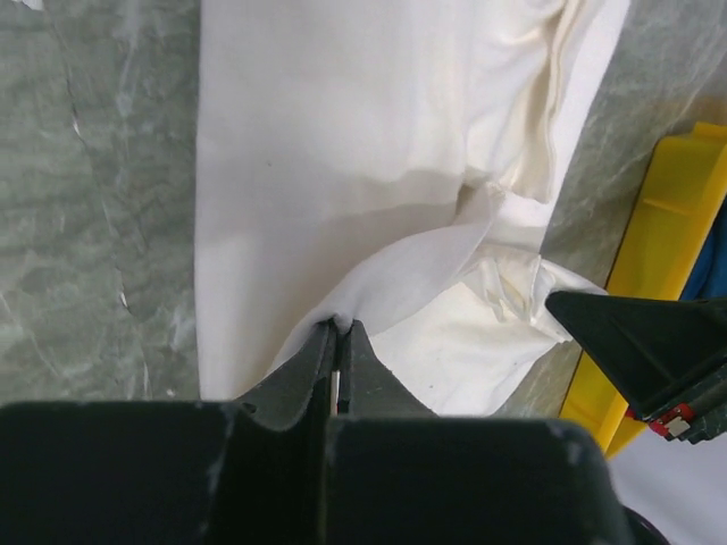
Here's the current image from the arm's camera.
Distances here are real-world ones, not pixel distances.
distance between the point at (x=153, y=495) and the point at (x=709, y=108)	51.3 cm
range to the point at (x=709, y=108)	39.2 cm
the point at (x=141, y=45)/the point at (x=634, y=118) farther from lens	The point at (x=634, y=118)
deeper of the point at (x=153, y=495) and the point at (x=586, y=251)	The point at (x=586, y=251)
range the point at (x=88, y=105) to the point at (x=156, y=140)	2.3 cm
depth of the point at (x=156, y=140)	15.7 cm
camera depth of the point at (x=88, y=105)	14.2 cm
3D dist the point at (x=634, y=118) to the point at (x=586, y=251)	11.0 cm
